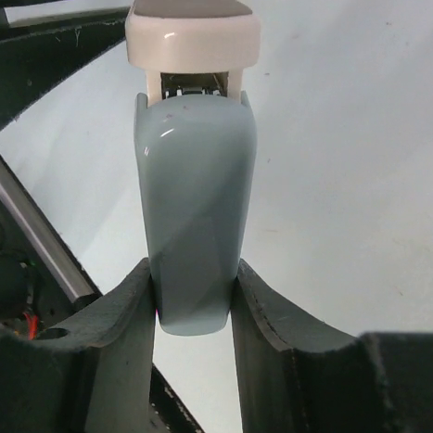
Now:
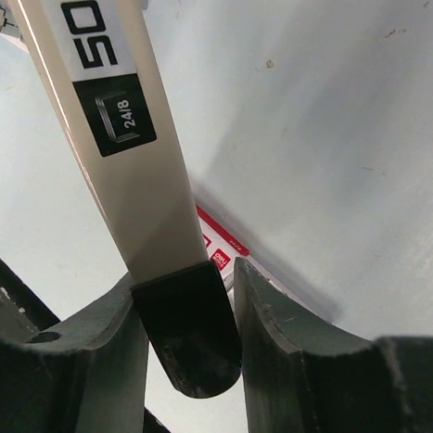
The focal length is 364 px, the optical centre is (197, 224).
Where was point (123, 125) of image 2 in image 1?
moved
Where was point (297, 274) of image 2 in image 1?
out of view
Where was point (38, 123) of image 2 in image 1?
[302, 286]
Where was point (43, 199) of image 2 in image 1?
hidden
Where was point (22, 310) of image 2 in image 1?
out of view
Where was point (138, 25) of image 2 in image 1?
moved
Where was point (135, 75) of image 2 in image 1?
moved
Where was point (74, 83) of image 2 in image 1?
moved
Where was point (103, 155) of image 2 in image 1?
moved
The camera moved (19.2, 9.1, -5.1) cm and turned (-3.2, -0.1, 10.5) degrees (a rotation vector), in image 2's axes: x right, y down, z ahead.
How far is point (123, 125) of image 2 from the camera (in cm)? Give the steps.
In image 1: it moved, so can't triangulate
Depth ~ 8.7 cm
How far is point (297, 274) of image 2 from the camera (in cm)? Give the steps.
In image 1: out of view, so can't triangulate
Depth ~ 20.1 cm
